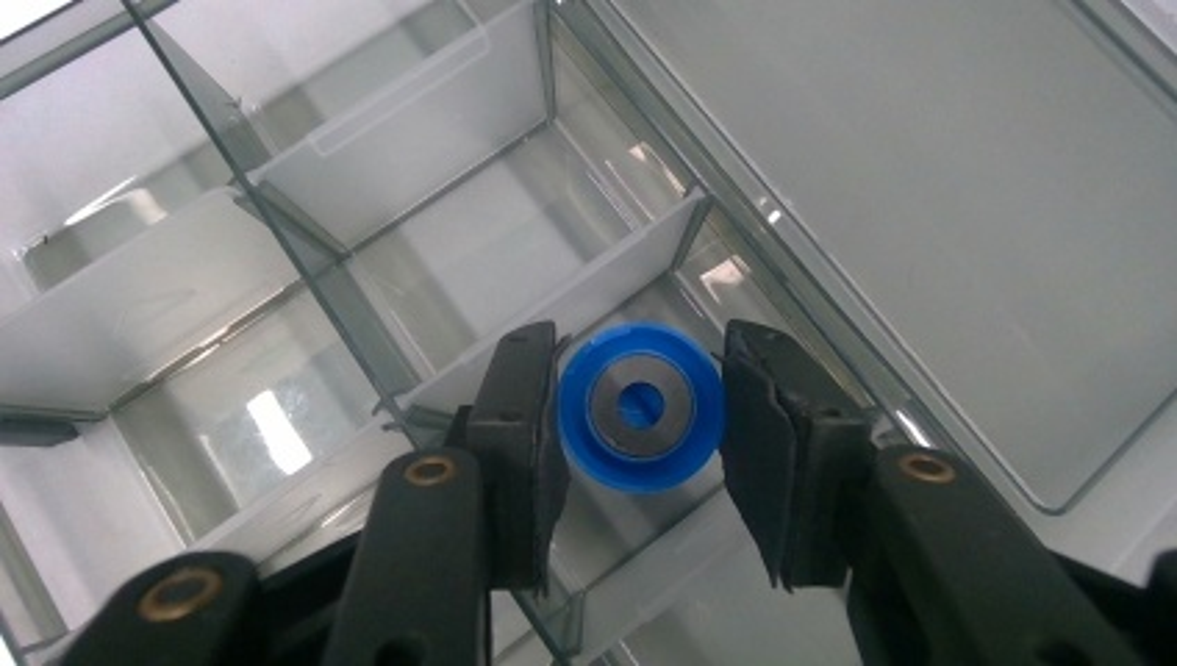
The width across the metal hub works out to 14 mm.
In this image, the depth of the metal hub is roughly 90 mm.
